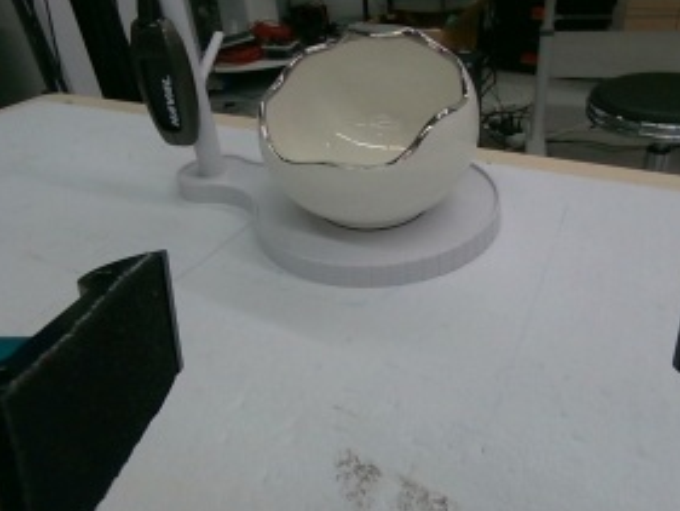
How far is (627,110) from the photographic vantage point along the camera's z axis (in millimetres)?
1024

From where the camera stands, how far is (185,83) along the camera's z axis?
1.209 feet

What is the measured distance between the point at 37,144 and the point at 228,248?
33.5 centimetres

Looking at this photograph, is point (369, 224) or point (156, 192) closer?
point (369, 224)

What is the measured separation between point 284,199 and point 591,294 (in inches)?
8.04

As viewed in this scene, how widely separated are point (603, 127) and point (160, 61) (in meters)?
1.003

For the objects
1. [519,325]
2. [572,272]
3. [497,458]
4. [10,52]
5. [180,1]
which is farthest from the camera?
[10,52]

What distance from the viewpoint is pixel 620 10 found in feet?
6.749

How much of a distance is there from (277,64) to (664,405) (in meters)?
2.974

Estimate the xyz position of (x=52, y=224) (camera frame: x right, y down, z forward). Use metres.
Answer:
(-0.215, -0.024, 0.406)

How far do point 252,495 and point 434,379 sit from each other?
0.302 ft

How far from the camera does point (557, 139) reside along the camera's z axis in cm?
200.2

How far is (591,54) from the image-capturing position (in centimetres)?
176.3

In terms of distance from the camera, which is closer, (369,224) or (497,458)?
(497,458)

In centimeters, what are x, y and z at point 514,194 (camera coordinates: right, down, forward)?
(12.8, -4.4, 37.9)

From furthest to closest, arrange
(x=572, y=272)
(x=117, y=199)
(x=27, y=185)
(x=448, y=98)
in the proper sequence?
(x=27, y=185)
(x=117, y=199)
(x=448, y=98)
(x=572, y=272)

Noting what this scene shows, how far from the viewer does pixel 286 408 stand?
0.782 ft

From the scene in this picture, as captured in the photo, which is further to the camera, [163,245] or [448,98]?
[163,245]

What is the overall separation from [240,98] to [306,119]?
2.571m

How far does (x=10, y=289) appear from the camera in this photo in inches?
13.31

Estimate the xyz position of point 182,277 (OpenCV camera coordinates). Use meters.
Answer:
(-0.097, 0.013, 0.332)

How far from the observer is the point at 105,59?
1370 millimetres

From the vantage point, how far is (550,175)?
1.305 ft
